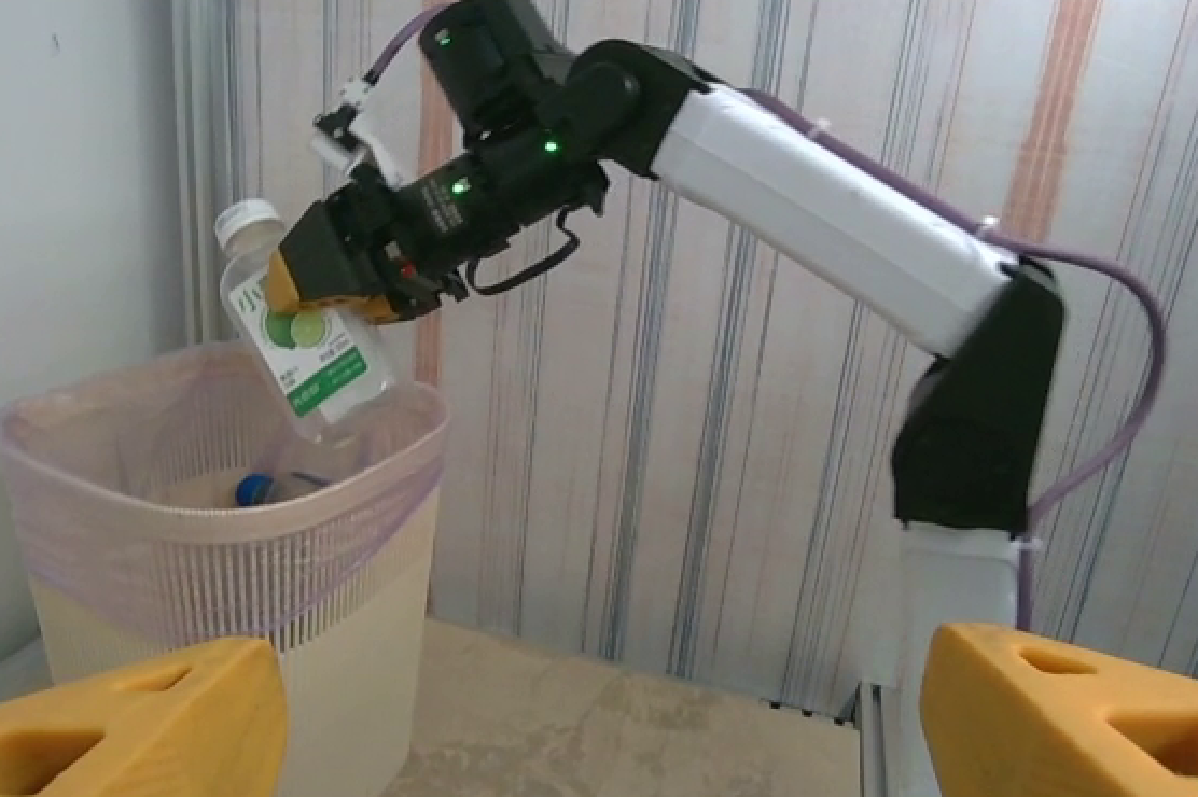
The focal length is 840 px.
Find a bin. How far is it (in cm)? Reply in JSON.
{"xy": [126, 462], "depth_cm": 60.7}
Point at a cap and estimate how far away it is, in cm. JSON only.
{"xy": [248, 212], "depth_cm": 52.1}
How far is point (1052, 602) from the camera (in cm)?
74.9
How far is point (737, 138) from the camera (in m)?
0.409
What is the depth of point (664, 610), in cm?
86.0
